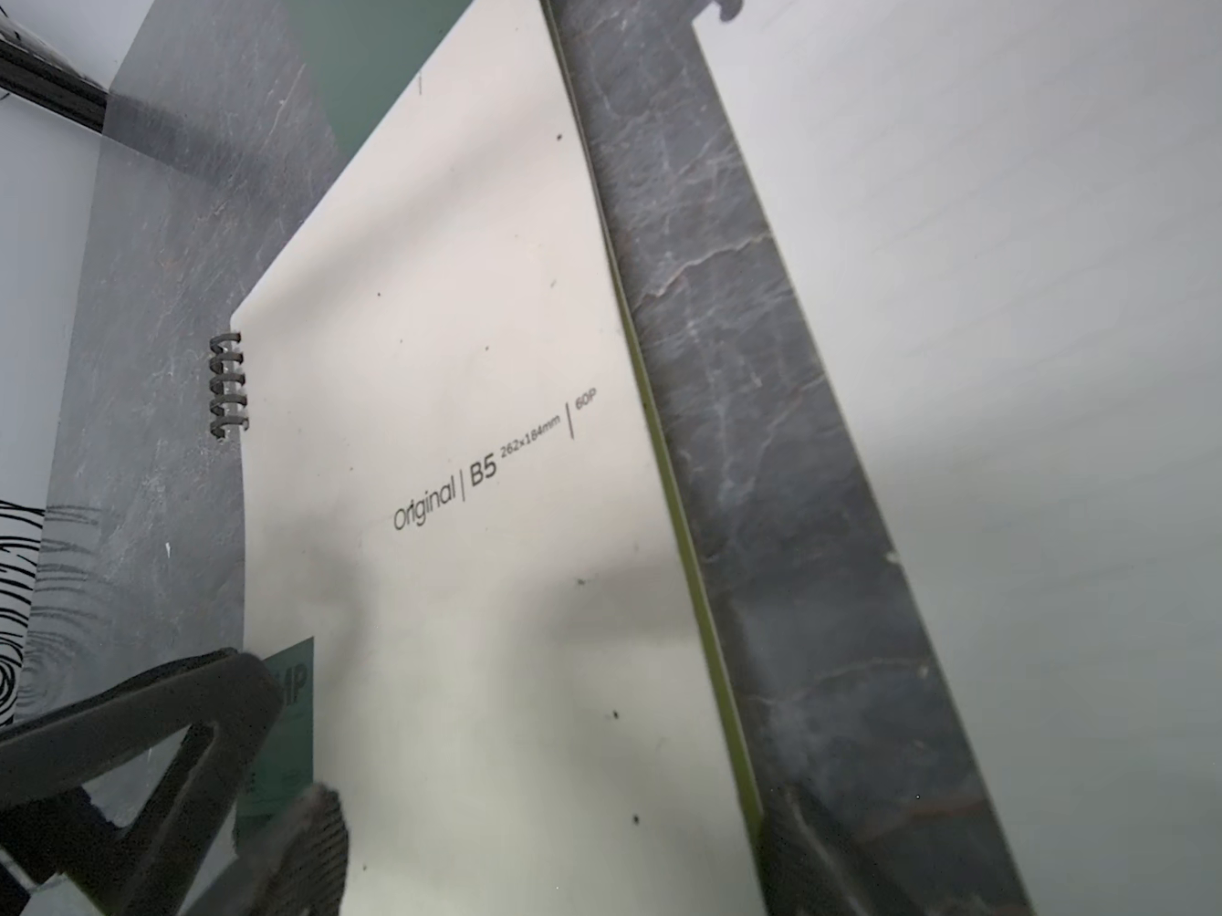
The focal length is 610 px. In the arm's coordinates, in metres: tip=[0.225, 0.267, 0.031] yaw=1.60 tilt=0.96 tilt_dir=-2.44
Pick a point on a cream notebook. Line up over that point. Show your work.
Cream notebook: at (460, 537)
Going straight down, the gripper lands at: (646, 785)
Gap right in the picture ≈ -0.050 m
Gap up in the picture ≈ 0.046 m
Picture right, in the arm's axes = (cos(yaw), sin(yaw)) = (cos(1.60), sin(1.60)) = (-0.029, 1.000)
Picture up, in the arm's axes = (-sin(yaw), cos(yaw)) = (-1.000, -0.029)
Move = gap right × picture right + gap up × picture up = -0.050 × (-0.029, 1.000) + 0.046 × (-1.000, -0.029) = (-0.045, -0.051) m
Target = tip + move = (0.225, 0.267) + (-0.045, -0.051) = (0.180, 0.216) m
Distance to move = √((-0.045)² + (-0.051)²) = 0.068 m
Lined up already (within 0.02 m)? 0.068 ≥ 0.02, so no
